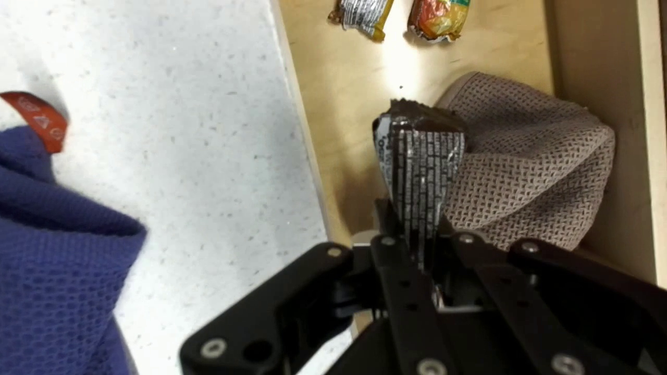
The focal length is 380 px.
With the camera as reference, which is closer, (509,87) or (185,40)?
(185,40)

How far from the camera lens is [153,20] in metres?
0.18

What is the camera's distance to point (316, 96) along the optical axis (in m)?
0.33

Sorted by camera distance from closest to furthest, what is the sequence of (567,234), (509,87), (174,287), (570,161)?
(174,287)
(570,161)
(567,234)
(509,87)

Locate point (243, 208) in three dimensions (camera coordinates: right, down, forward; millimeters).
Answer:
(-48, 13, 193)

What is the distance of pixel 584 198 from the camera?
0.27m

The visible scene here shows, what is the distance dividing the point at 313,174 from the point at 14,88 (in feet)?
0.49

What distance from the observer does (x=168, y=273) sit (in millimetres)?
201

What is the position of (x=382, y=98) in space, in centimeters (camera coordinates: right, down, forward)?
(3.9, -7.4, 32.9)

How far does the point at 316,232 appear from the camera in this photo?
19.4cm

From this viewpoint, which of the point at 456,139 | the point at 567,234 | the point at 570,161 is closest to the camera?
the point at 456,139

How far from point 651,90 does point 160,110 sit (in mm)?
286

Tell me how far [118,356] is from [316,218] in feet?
0.43

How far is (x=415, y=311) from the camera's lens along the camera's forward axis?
8.6 cm

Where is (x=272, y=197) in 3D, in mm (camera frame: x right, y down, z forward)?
(-33, 7, 191)

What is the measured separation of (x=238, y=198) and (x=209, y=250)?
3.3 centimetres

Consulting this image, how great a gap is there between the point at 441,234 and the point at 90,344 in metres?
0.18

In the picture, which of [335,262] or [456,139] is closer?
[335,262]

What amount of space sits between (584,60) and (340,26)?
0.624ft

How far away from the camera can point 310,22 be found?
319mm

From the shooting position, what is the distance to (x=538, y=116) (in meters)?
0.29

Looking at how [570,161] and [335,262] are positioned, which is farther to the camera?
[570,161]

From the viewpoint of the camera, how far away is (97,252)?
170mm
